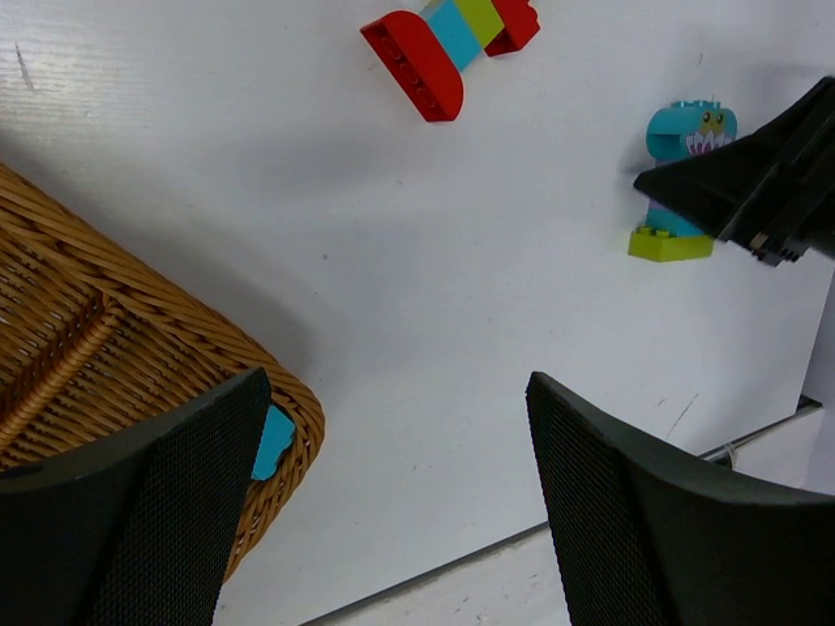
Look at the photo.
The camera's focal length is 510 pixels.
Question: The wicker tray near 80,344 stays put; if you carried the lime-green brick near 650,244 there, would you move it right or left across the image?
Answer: left

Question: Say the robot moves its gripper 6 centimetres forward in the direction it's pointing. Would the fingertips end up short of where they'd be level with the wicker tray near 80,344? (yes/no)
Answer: no

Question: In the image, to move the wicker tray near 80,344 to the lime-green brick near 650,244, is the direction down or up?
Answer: up

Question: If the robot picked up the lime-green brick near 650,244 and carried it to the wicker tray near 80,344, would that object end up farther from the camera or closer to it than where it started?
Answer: closer

